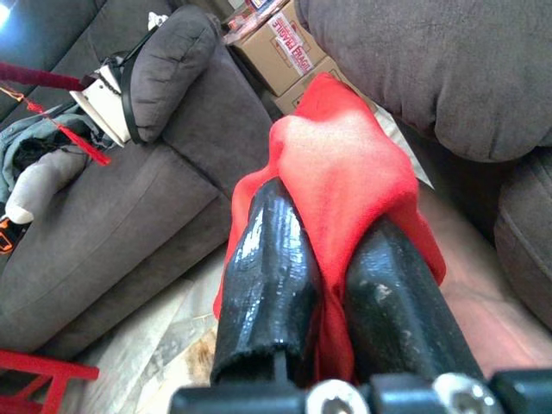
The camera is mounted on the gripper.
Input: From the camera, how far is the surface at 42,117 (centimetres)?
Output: 104.7 cm
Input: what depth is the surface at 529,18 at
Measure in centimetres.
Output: 16.9 cm
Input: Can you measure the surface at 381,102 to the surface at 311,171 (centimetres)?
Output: 18.5 cm
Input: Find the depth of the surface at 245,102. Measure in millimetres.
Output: 798 mm
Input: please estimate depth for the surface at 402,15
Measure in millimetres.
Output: 193 mm
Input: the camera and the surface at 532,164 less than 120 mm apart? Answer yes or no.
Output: No
